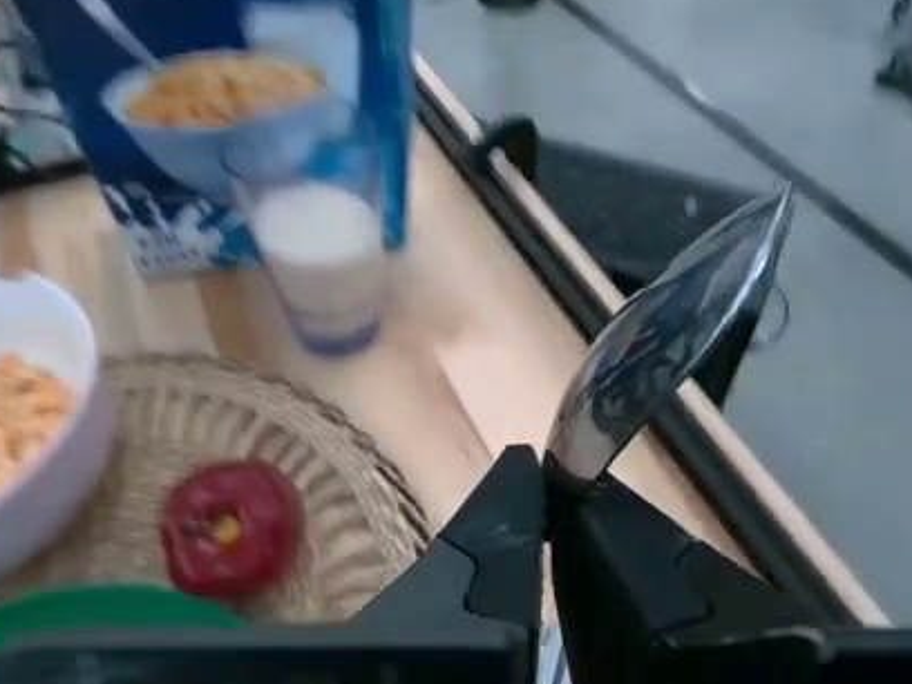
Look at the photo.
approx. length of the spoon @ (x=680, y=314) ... 1.8 inches
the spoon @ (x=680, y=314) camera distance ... 3.6 inches
